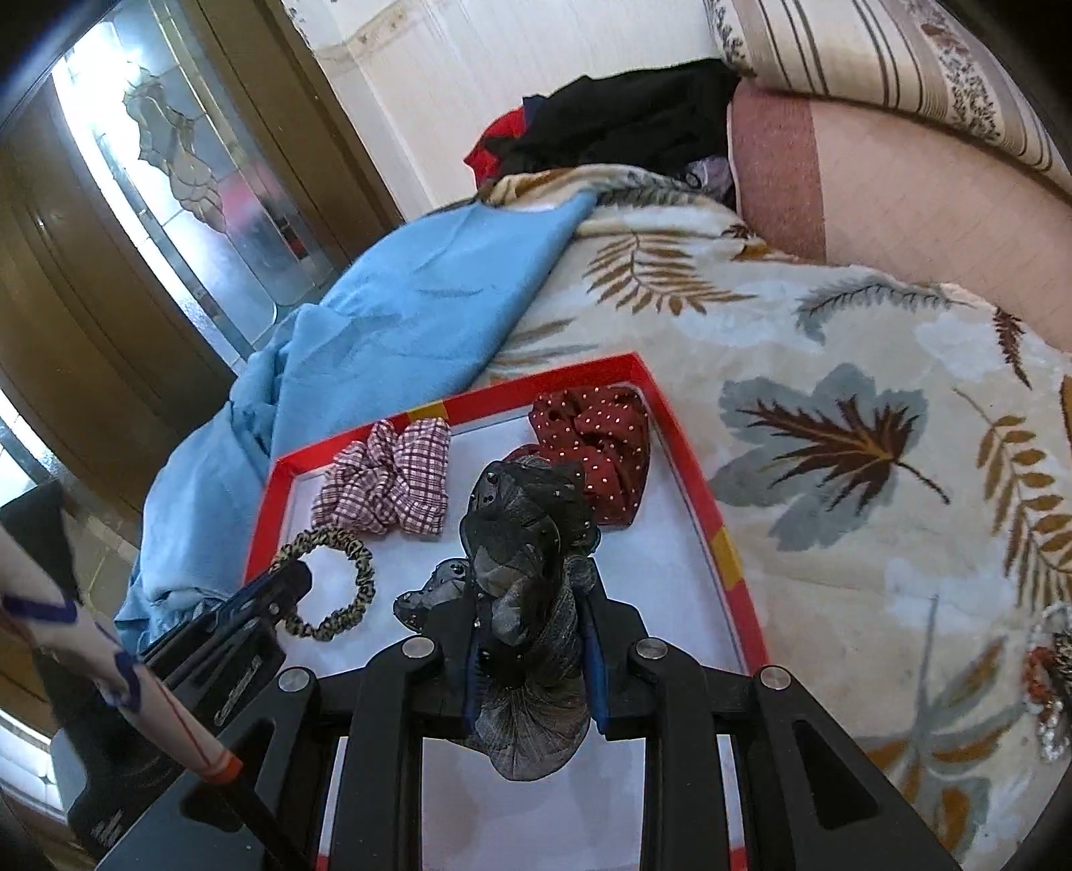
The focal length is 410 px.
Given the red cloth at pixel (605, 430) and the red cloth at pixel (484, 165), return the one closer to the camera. the red cloth at pixel (605, 430)
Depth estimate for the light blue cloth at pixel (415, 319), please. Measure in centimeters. 39.8 cm
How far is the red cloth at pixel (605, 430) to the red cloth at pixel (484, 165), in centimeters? 71.8 cm
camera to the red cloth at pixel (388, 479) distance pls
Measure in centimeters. 22.3 cm
